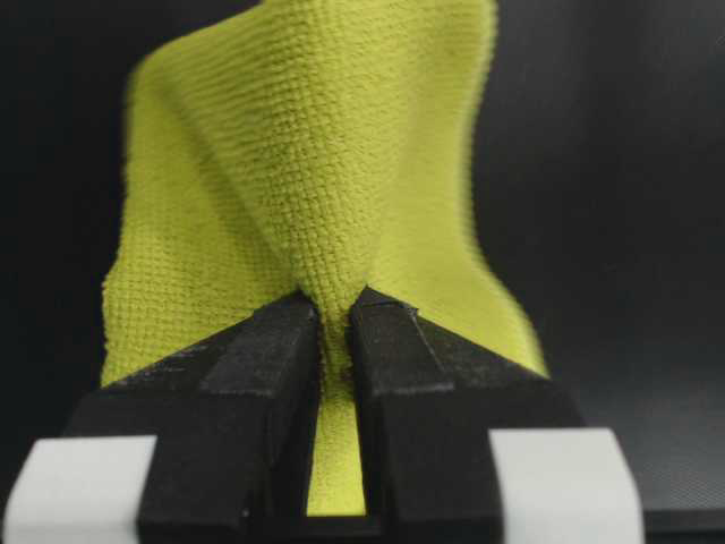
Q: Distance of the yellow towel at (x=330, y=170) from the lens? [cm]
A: Roughly 14.4 cm.
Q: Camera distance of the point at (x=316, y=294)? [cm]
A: Roughly 14.5 cm from the viewpoint.
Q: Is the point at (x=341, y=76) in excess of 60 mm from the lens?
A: yes
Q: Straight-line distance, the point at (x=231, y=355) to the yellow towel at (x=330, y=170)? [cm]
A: I'd say 5.5 cm.
